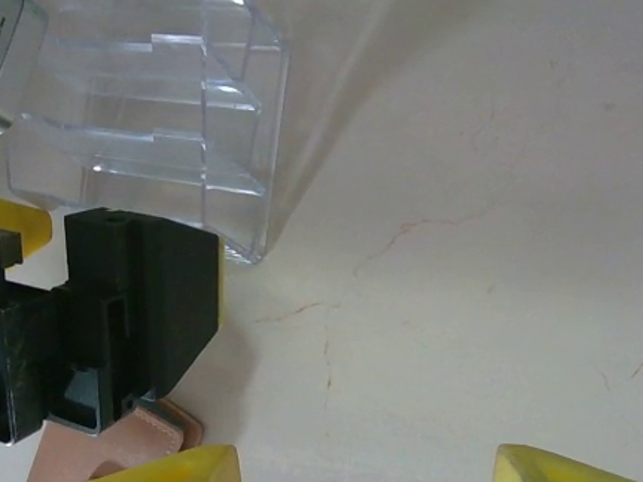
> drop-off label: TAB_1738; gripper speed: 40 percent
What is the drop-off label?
The drop-off label is TAB_1738.
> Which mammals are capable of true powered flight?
Bats
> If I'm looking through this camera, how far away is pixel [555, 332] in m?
0.216 metres.
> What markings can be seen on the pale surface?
Thin, reddish, crack-like lines
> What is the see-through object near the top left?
A clear plastic holder with compartments
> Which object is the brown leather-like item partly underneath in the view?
It is partly hidden beneath the black plastic part.
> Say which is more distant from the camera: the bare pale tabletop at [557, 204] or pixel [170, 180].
Pixel [170, 180].
